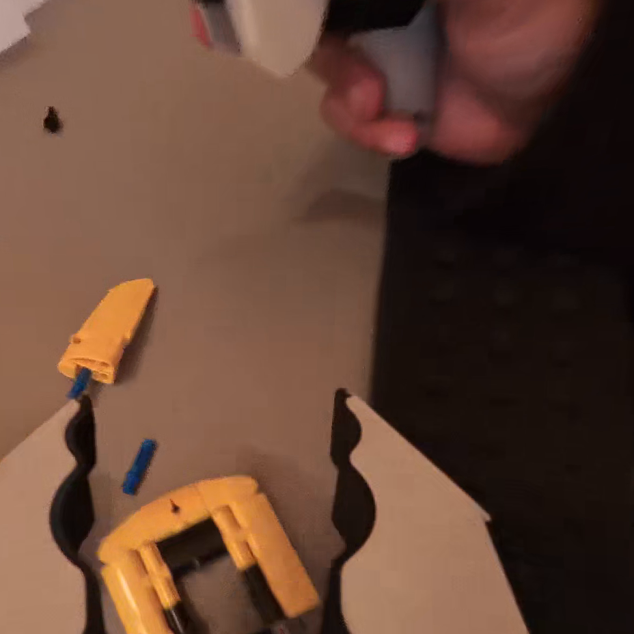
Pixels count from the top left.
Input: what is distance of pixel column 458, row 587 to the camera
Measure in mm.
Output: I'd say 77 mm.
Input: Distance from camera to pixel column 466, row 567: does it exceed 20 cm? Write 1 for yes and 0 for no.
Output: 0
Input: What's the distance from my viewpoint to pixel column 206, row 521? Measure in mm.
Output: I'd say 201 mm.
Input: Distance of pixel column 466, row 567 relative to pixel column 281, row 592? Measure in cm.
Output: Close to 13 cm.
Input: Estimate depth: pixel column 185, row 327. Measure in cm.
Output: I'd estimate 25 cm.
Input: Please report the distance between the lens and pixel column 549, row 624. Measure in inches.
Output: Maybe 3 in.
